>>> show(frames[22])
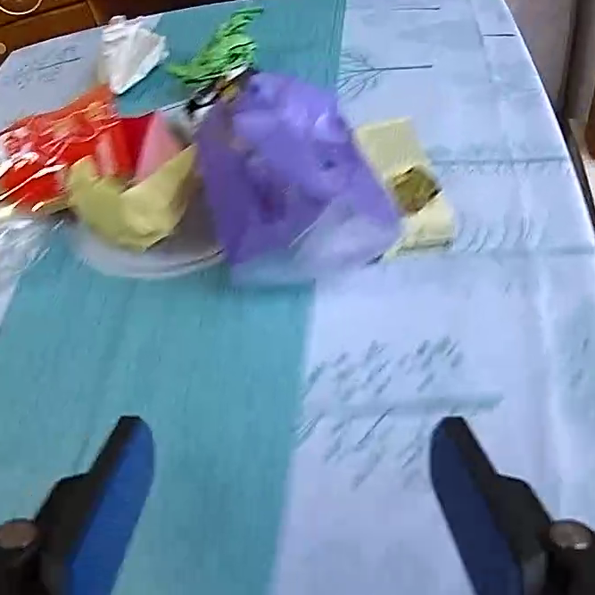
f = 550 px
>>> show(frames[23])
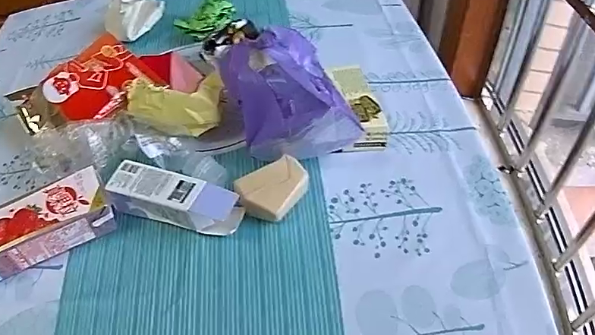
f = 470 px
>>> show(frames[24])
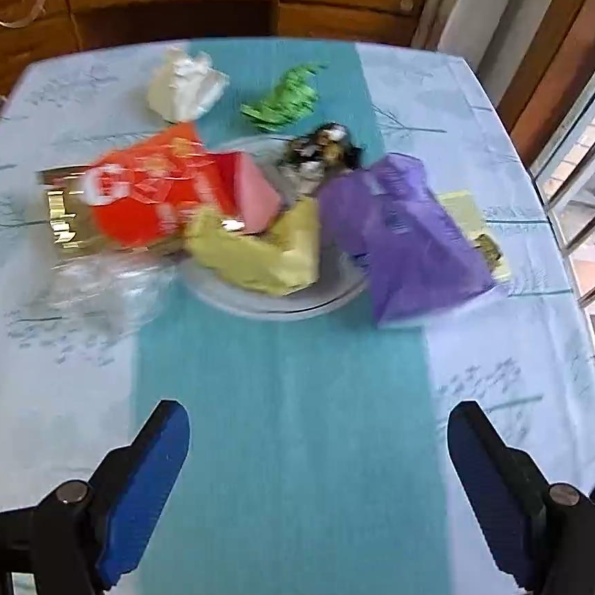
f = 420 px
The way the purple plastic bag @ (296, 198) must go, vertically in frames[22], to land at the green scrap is up.
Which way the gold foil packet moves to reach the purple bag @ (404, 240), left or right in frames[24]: right.
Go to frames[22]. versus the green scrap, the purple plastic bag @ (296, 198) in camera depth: closer
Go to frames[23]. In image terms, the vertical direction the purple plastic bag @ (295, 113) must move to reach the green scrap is up.
